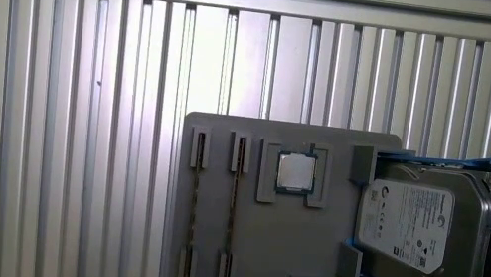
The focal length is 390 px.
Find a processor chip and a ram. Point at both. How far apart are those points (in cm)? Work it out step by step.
Processor chip: pixel (296, 172), depth ≈ 35.1 cm
Ram: pixel (232, 213), depth ≈ 35.8 cm
Difference across the image ≈ 6.8 cm
Depth difference = 35.8 − 35.1 = 0.7 cm
Straight-line distance = √(difference across the image² + depth difference²) = √(6.8² + 0.7²) = 6.8 cm
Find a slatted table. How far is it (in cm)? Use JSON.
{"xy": [71, 134], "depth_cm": 36.1}
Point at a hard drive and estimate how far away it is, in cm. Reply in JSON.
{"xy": [412, 224], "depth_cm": 28.4}
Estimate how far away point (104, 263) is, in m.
0.374
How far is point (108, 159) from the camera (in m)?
0.364
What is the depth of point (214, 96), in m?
0.361
